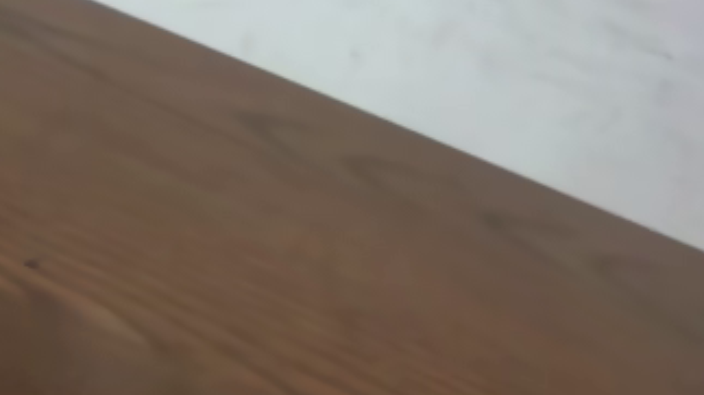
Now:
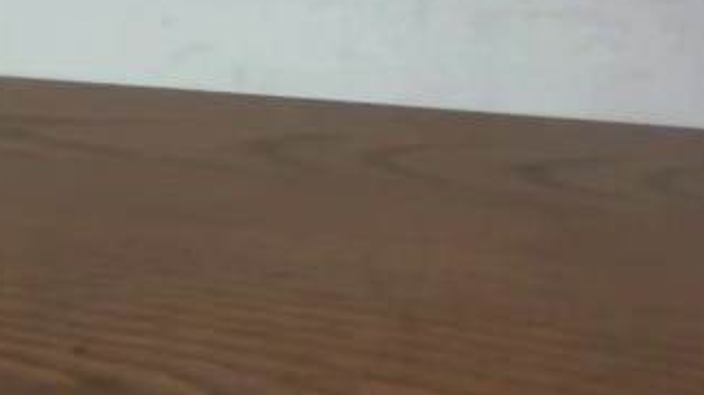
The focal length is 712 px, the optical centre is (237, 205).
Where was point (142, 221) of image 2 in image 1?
[121, 156]
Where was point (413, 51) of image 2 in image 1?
[417, 74]
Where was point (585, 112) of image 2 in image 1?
[553, 181]
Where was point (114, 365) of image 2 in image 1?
[63, 288]
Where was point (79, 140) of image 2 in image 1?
[76, 57]
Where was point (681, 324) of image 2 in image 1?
out of view
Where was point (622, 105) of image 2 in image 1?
[588, 185]
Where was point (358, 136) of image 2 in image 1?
[343, 138]
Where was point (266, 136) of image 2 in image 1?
[258, 111]
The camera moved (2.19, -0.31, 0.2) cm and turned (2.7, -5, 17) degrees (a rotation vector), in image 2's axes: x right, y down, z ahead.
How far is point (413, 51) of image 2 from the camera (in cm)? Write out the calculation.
Same point in image 1: (417, 74)
Lens distortion: small
With the camera's turn undone = (417, 74) rotated by (-2.7, 5, -17) degrees = (439, 49)
Parallax in x = 439 − 413 = 26 px
Pixels from centre = 439 − 237 = 202 px
Depth = (focal length × move right − pixels from centre × move ahead) ÷ parallax = (712 × 2.19 − 202 × 0.2) ÷ 26 = (1559.28 − 40.4) ÷ 26 = 1518.88 ÷ 26 = 58.4 cm
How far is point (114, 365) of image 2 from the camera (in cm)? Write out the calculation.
Same point in image 1: (63, 288)
Lens distortion: small
With the camera's turn undone = (63, 288) rotated by (-2.7, 5, -17) degrees = (162, 358)
Parallax in x = 162 − 114 = 48 px
Pixels from centre = 162 − 237 = -75 px
Depth = (focal length × move right − pixels from centre × move ahead) ÷ parallax = (712 × 2.19 − (-75) × 0.2) ÷ 48 = (1559.28 − (-15)) ÷ 48 = 1574.28 ÷ 48 = 32.8 cm
